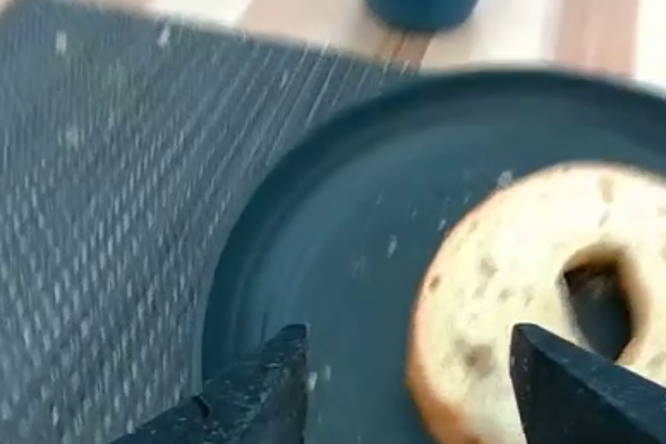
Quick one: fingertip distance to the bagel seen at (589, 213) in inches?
About 3 inches straight-line.
